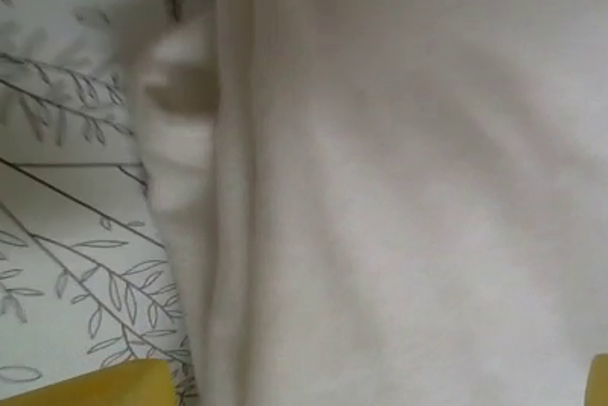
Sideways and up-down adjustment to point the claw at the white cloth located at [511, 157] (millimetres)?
right: 28 millimeters, up: 18 millimeters
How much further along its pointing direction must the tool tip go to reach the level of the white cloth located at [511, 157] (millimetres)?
46 millimeters
